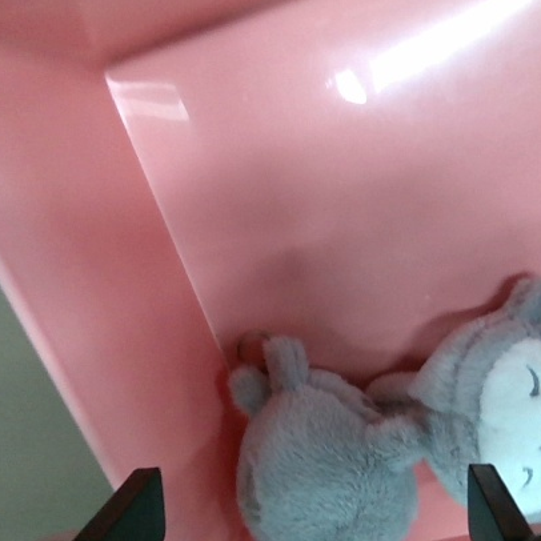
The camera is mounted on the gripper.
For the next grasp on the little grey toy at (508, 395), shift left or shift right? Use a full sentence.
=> Relative to the gripper, the little grey toy at (508, 395) is on the right.
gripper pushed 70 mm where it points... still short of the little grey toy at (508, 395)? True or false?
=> false
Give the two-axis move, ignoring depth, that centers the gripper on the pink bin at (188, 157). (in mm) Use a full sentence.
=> The lateral and vertical move bringing the gripper in line with the pink bin at (188, 157) is 62 mm to the left and 110 mm up.
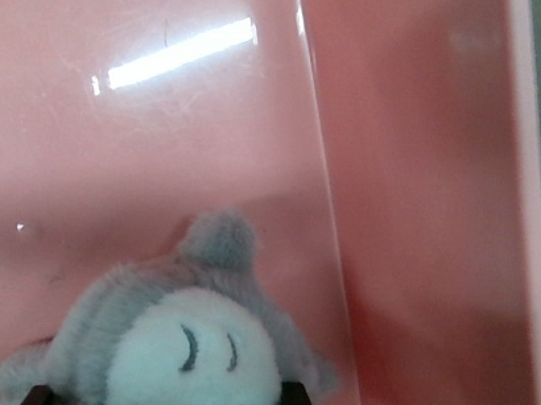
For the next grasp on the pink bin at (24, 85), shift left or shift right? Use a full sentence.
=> Relative to the gripper, the pink bin at (24, 85) is on the left.
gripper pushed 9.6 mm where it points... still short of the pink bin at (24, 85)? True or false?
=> true
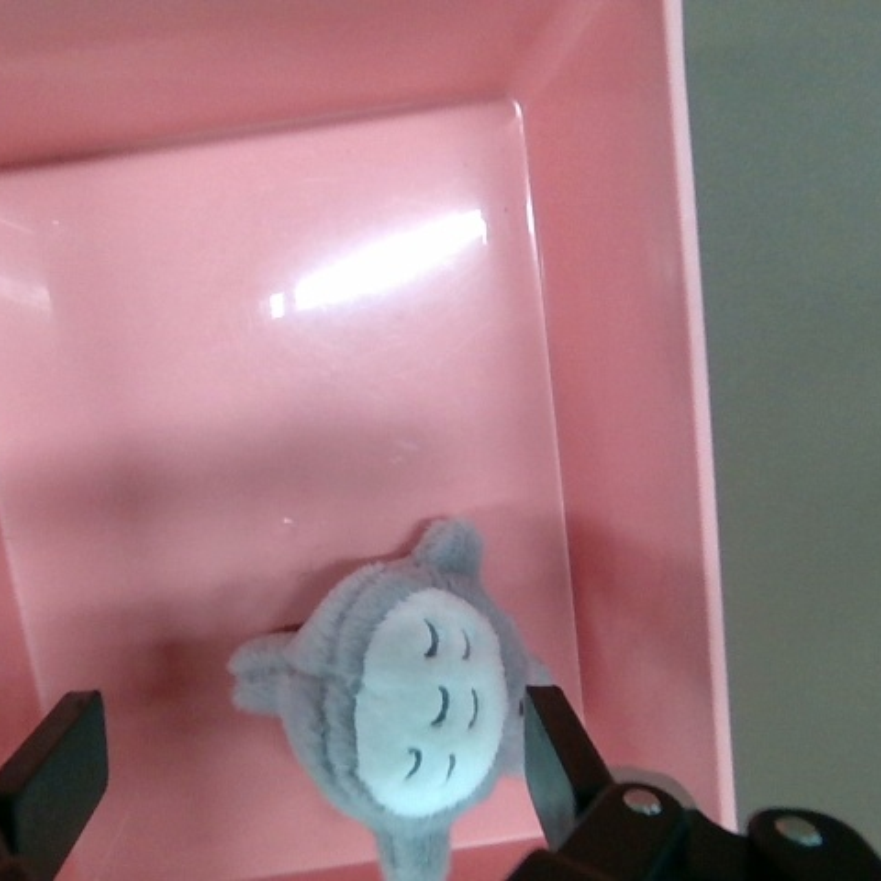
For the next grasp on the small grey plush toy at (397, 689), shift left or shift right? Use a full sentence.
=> Relative to the gripper, the small grey plush toy at (397, 689) is on the right.
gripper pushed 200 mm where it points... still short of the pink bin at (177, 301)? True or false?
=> false
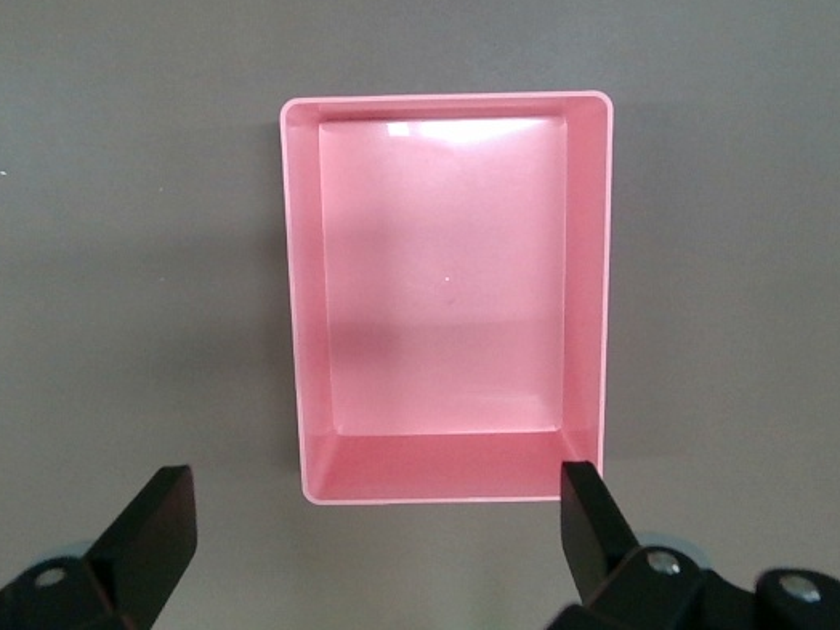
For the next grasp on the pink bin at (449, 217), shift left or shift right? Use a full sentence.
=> Relative to the gripper, the pink bin at (449, 217) is on the right.
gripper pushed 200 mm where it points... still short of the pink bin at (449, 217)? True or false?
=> true
